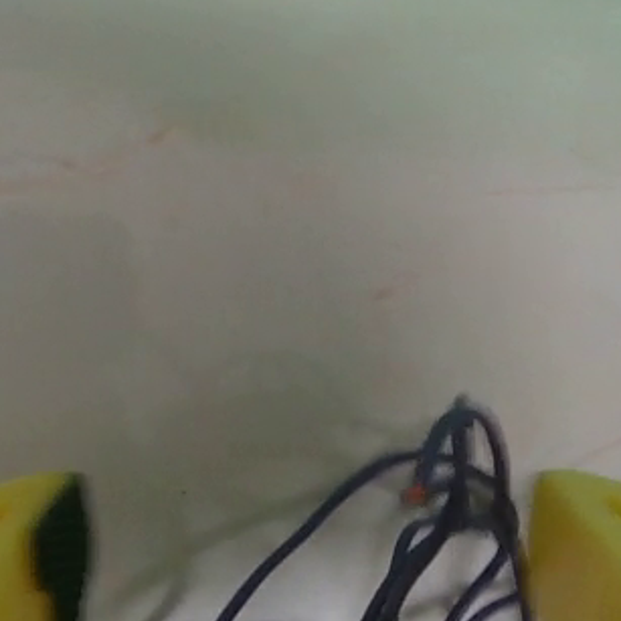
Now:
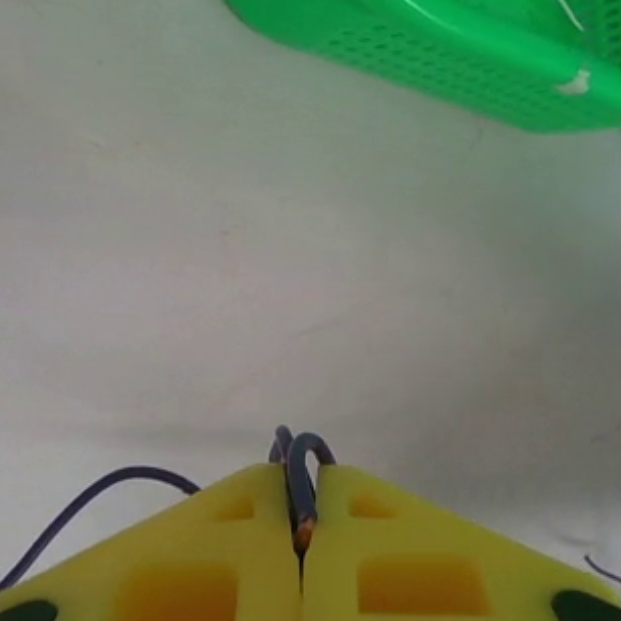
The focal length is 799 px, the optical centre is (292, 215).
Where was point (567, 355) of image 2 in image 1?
out of view
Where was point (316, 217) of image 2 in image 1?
[569, 222]
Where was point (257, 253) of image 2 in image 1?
[447, 331]
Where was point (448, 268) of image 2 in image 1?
out of view
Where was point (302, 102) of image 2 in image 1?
out of view
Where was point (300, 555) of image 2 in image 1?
on the gripper
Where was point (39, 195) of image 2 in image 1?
out of view
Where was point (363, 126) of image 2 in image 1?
out of view
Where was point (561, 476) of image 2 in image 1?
out of view
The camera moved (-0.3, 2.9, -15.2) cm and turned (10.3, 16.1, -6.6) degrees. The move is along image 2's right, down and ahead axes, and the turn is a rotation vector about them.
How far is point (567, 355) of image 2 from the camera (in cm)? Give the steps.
In image 1: out of view, so can't triangulate
Depth ≈ 36.5 cm
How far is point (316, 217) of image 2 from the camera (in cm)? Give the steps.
In image 1: (569, 222)
Lens distortion: small
Without the rotation = (569, 222) rotated by (-10.3, -16.1, 6.6) degrees = (326, 382)
Parallax in y = 382 − 217 = 165 px
Pixels from centre = 382 − 215 = 167 px
Depth = (focal length × move down − pixels from centre × move ahead) ÷ parallax = (799 × 2.9 − 167 × (-15.2)) ÷ 165 = (2317.1 − (-2538.4)) ÷ 165 = 4855.5 ÷ 165 = 29.4 cm
